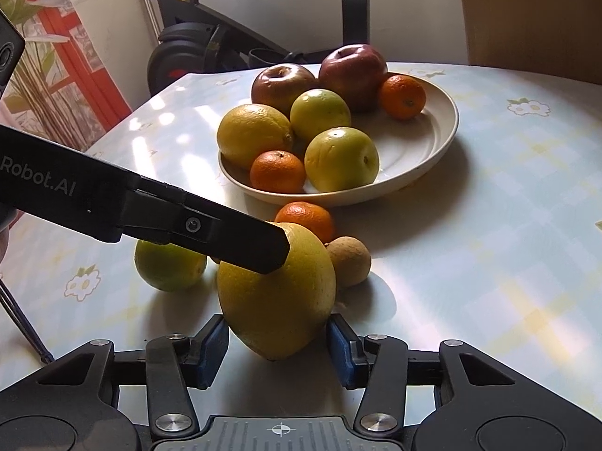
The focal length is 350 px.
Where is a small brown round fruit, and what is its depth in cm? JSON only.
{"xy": [348, 254], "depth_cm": 16.6}
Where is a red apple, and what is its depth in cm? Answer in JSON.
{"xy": [353, 71], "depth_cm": 26.6}
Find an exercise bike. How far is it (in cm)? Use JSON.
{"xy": [200, 40], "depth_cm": 89.2}
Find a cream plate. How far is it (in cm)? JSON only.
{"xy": [410, 147], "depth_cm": 24.7}
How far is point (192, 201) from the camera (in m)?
0.11
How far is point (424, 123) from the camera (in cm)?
26.0
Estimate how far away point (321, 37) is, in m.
1.02
